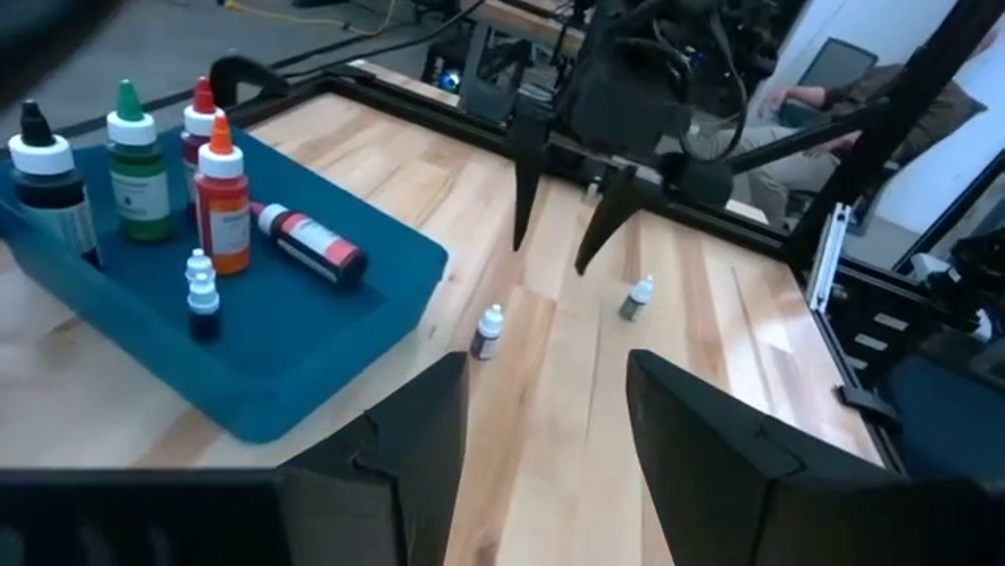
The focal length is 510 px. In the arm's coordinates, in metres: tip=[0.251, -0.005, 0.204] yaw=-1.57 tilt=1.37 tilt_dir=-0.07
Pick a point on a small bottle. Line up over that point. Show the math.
Small bottle: at (490, 329)
Where the gripper would land: below the image
Gap right in the image ≈ 0.028 m
Gap up in the image ≈ 0.231 m
Image right, in the arm's axes = (cos(yaw), sin(yaw)) = (cos(-1.57), sin(-1.57)) = (0.001, -1.000)
Image up, in the arm's axes = (-sin(yaw), cos(yaw)) = (1.000, 0.001)
Move = gap right × image right + gap up × image up = 0.028 × (0.001, -1.000) + 0.231 × (1.000, 0.001) = (0.231, -0.028) m
Target = tip + move = (0.251, -0.005) + (0.231, -0.028) = (0.482, -0.033) m
Length of the move = √(0.231² + (-0.028)²) = 0.233 m
Lined up to begin with (within 0.02 m)? 0.233 ≥ 0.02, so no
